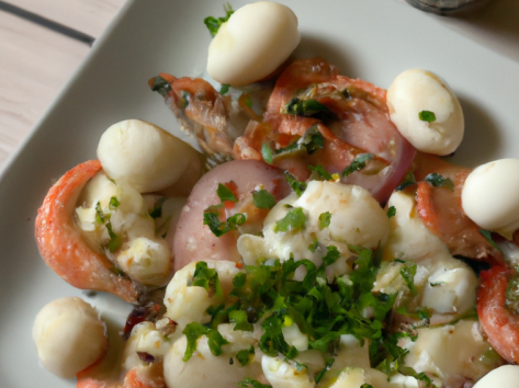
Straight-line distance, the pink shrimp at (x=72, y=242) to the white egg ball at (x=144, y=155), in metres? 0.038 m
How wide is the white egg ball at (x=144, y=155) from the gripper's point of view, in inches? 0.9 in
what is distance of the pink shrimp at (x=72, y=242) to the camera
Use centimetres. 30.3 cm
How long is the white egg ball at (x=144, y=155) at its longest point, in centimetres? 3.6 cm
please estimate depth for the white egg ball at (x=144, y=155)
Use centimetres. 30.4 cm
